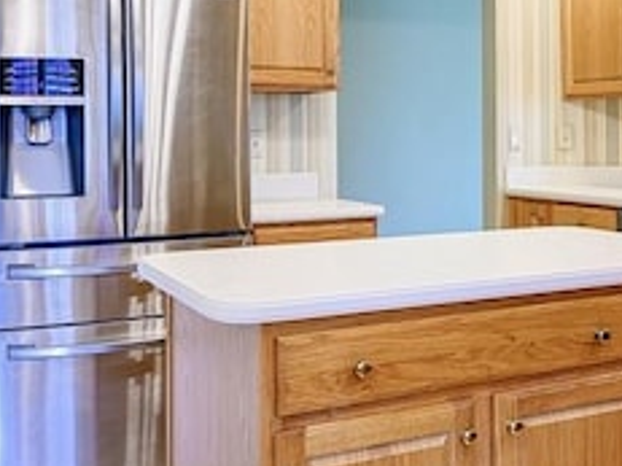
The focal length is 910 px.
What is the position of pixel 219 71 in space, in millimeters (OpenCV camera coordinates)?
(-298, -540, 2999)

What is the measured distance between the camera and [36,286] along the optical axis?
112 inches

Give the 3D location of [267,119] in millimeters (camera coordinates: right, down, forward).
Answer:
(-182, -502, 3971)

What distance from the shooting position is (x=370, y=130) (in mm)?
5506

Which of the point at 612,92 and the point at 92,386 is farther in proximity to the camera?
the point at 612,92

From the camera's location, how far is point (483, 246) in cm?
219

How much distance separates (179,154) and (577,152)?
7.66 ft

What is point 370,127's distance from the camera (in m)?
5.50

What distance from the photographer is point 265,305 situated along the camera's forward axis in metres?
1.53

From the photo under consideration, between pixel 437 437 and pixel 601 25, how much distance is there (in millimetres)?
2953

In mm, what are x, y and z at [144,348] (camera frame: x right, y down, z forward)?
(-518, 353, 2980)

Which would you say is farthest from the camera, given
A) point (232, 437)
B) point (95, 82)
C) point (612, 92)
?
point (612, 92)

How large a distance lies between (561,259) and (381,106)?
3.64 meters

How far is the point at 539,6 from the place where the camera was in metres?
4.38

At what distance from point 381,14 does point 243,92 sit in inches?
103

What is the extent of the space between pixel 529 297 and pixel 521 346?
96mm

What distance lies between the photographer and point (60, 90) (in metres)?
2.80

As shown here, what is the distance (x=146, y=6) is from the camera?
9.37 feet

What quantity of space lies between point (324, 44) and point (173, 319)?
6.40 ft

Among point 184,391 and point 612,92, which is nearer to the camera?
point 184,391

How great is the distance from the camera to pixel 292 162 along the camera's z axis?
159 inches

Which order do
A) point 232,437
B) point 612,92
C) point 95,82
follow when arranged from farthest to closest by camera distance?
point 612,92, point 95,82, point 232,437
